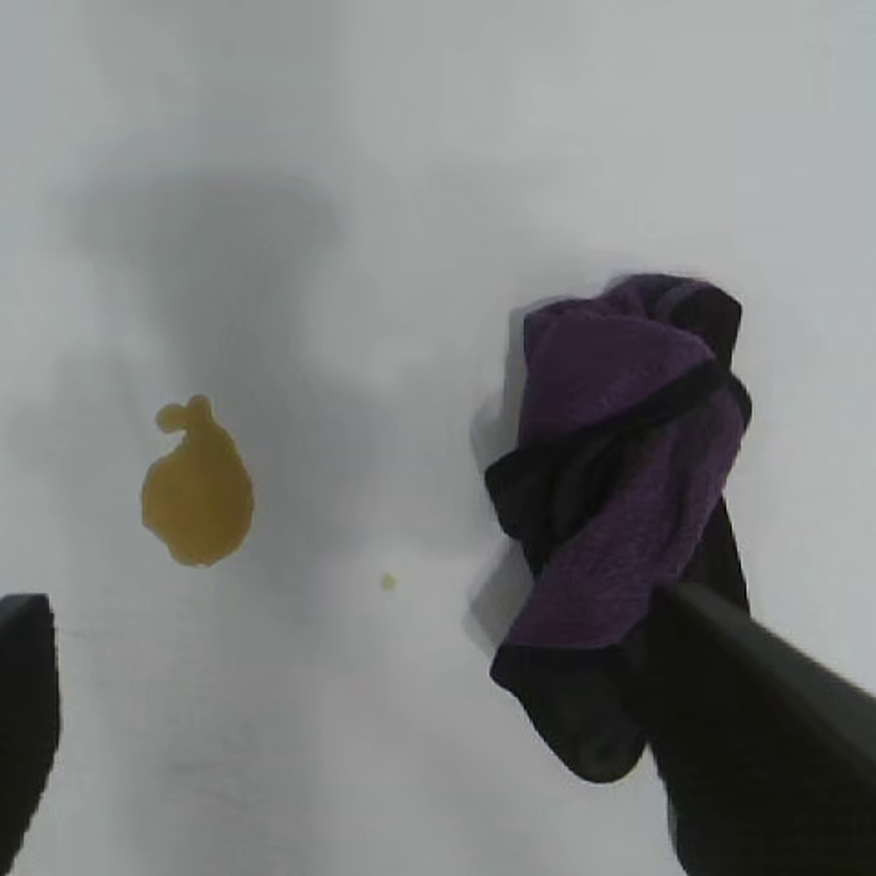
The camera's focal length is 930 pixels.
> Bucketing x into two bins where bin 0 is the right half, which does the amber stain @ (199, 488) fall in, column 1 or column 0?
column 1
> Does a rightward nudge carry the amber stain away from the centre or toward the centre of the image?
toward the centre
